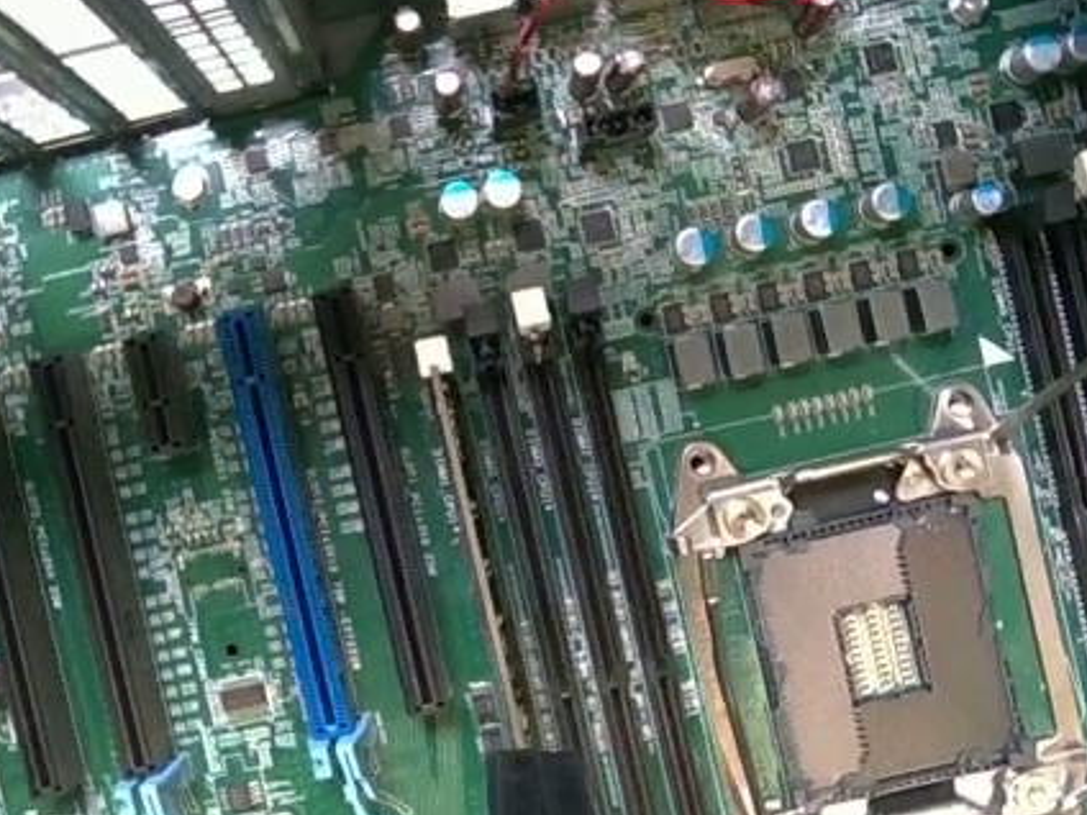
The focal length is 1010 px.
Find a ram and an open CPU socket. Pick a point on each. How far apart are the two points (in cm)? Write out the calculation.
Ram: pixel (467, 513), depth ≈ 21.3 cm
Open CPU socket: pixel (885, 642), depth ≈ 21.5 cm
Gap in the image plane ≈ 9.4 cm
Depth gap = 21.5 - 21.3 = 0.2 cm
Straight-line distance = √(gap in the image plane² + depth gap²) = √(9.4² + 0.2²) = 9.4 cm
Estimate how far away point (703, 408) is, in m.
0.216
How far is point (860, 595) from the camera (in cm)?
21.3
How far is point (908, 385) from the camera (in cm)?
21.5
